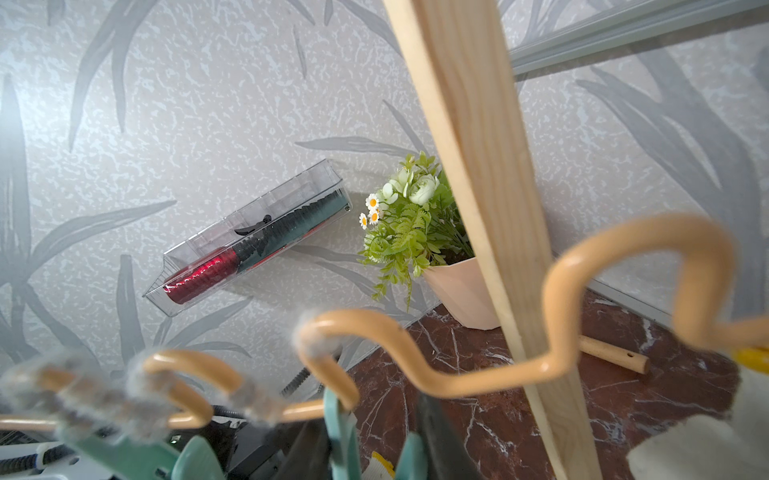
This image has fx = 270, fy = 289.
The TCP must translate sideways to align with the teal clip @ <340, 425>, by 0.01 metres left.
